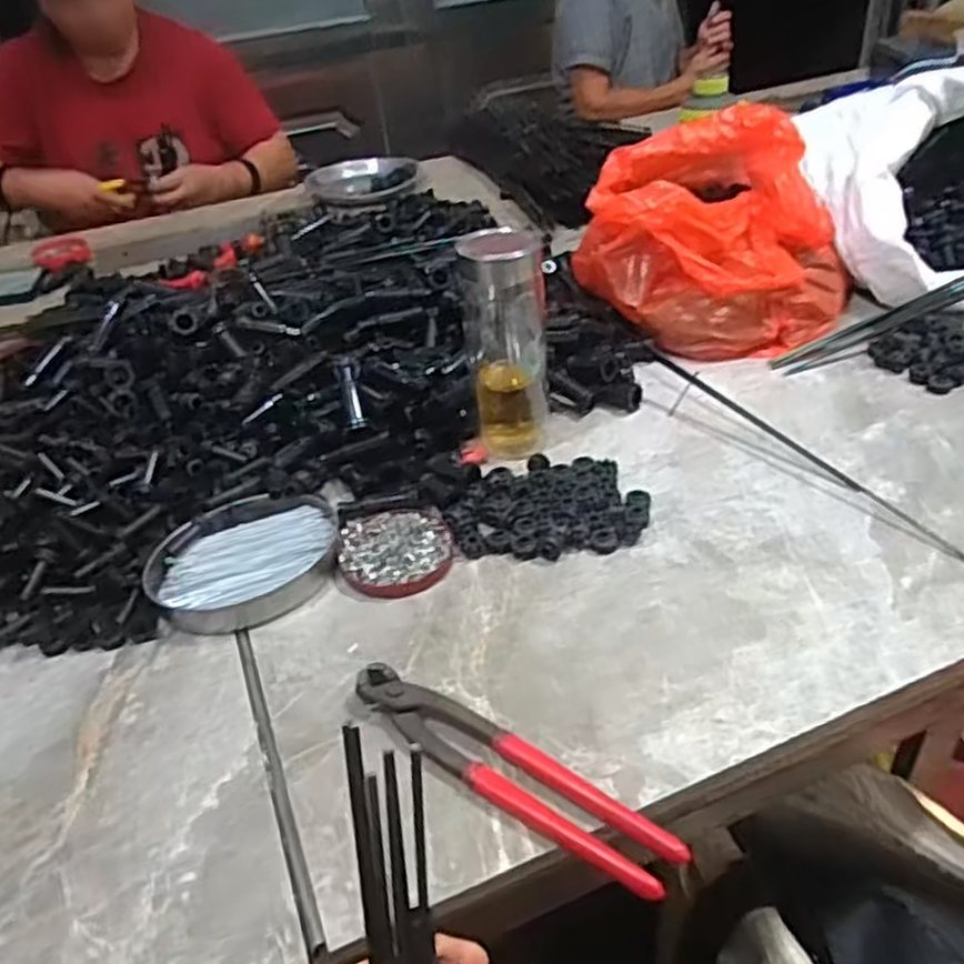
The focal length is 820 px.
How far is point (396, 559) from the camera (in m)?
0.588
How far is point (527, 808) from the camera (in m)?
0.429
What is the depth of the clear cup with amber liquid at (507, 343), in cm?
66.0
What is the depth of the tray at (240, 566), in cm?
58.8
